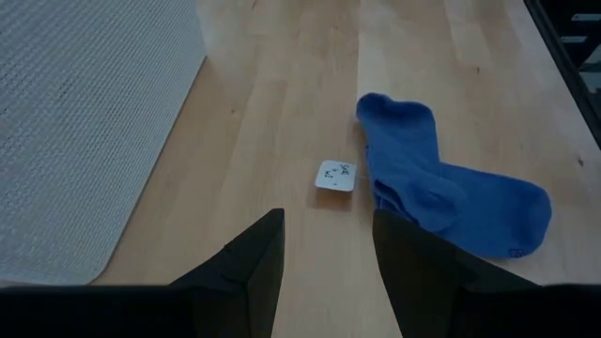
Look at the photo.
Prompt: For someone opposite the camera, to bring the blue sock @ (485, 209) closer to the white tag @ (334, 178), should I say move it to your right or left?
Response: Right

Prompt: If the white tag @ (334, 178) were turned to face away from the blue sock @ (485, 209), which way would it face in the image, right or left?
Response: Left

